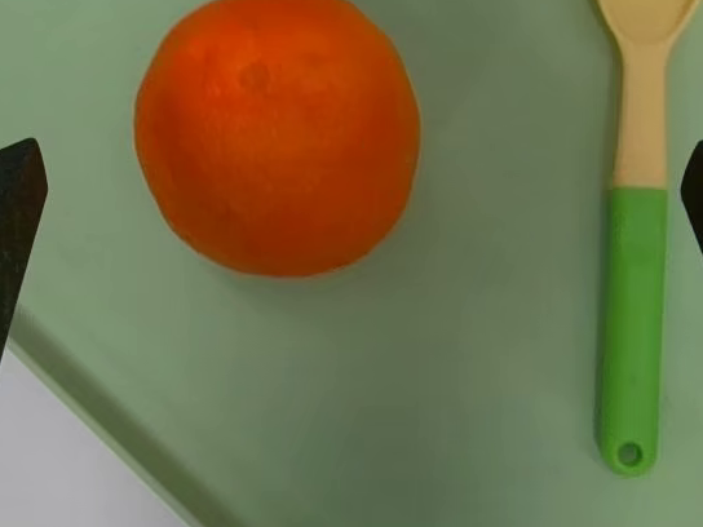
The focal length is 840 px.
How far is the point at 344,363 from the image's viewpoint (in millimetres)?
249

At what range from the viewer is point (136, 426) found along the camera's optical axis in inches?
9.95

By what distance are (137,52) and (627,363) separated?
0.17 meters

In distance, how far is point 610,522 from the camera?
0.24 metres

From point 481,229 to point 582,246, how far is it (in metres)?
0.03

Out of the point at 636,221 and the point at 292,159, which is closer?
the point at 292,159

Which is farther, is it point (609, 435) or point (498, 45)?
point (498, 45)

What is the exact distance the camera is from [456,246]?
0.25 meters

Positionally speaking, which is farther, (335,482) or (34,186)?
(335,482)

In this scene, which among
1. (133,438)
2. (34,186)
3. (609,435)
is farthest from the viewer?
(133,438)

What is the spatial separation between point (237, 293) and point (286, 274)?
50 millimetres

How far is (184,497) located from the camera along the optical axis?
24.8 centimetres

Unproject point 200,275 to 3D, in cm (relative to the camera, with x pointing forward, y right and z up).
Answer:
(25.6, -4.7, -0.4)

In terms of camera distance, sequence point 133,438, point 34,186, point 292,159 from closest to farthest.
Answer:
point 34,186, point 292,159, point 133,438

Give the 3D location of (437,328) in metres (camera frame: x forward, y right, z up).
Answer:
(0.248, 0.024, -0.019)

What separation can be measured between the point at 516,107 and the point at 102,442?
0.528 feet

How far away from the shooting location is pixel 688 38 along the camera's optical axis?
0.25 meters

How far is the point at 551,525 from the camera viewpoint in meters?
0.24

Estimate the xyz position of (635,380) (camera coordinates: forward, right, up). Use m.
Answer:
(0.231, 0.074, -0.031)

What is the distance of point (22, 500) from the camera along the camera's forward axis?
256 mm

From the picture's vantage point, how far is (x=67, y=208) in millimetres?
261

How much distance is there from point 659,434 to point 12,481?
191 mm
